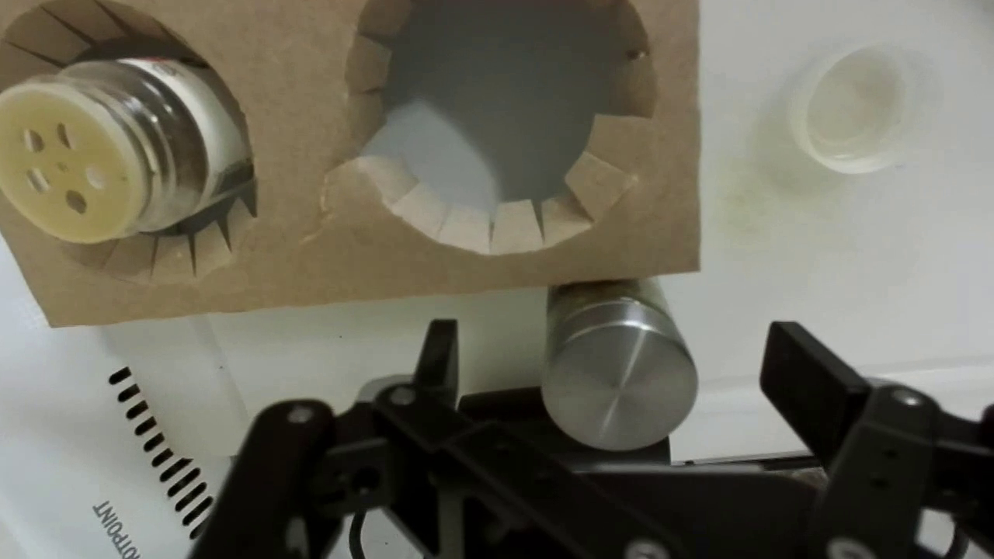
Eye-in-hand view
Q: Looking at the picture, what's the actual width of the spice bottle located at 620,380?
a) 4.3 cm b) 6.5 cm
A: a)
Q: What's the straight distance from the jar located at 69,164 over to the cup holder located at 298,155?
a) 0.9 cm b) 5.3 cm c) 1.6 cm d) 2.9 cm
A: b)
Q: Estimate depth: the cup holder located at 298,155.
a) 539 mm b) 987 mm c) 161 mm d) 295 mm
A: c)
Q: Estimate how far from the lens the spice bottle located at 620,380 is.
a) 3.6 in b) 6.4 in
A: b)
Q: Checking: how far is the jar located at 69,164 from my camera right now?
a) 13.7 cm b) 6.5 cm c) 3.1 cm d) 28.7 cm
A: a)
